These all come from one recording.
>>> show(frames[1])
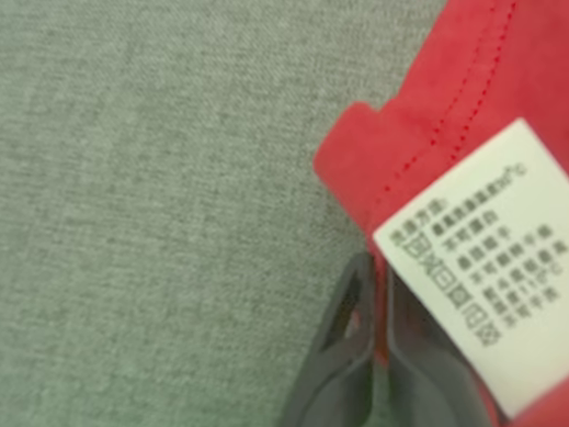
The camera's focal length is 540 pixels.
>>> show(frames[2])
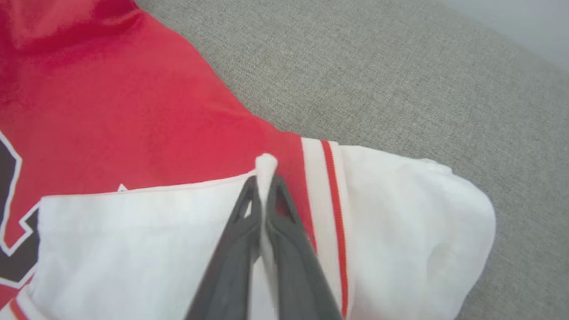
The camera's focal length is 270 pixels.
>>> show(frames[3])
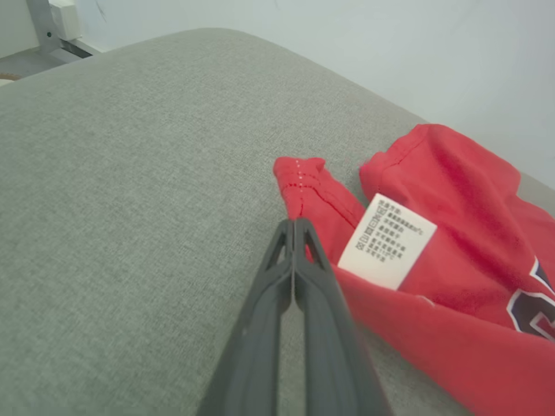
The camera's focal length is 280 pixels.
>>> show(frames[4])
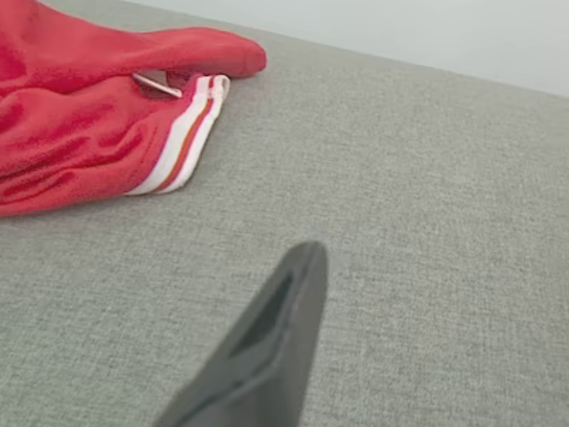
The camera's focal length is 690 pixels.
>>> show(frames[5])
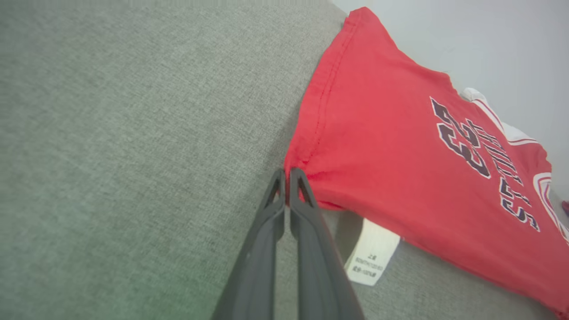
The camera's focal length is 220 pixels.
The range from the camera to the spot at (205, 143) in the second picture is 14 centimeters.
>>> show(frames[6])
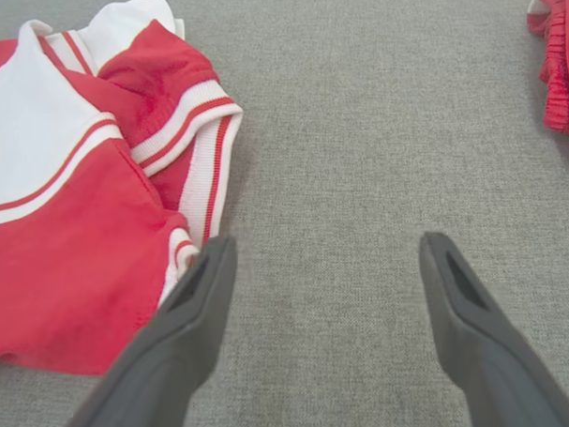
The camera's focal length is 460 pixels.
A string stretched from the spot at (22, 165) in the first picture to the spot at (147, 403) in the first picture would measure 6 centimeters.
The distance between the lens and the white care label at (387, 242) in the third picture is 11 centimeters.
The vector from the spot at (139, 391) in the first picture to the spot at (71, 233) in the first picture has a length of 3 centimeters.
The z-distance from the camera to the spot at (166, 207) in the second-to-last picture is 10 centimeters.
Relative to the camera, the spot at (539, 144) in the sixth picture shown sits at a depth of 22 centimeters.
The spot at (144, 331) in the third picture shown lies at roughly 14 centimeters from the camera.
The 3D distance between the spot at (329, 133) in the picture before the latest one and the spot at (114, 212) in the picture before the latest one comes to 14 centimeters.
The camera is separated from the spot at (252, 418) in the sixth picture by 17 centimeters.
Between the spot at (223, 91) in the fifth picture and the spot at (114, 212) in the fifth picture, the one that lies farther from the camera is the spot at (223, 91) in the fifth picture.
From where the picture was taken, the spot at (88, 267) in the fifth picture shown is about 9 centimeters away.
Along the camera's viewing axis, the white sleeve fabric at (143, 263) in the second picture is 11 centimeters out.
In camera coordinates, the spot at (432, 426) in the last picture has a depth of 16 centimeters.
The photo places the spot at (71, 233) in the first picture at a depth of 11 centimeters.
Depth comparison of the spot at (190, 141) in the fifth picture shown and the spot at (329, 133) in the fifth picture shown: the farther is the spot at (329, 133) in the fifth picture shown.
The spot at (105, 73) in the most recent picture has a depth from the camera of 22 centimeters.
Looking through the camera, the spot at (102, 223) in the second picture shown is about 12 centimeters away.
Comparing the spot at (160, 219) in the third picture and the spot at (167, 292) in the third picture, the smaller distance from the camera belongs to the spot at (167, 292) in the third picture.
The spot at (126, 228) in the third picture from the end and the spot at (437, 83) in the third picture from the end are 25 centimeters apart.
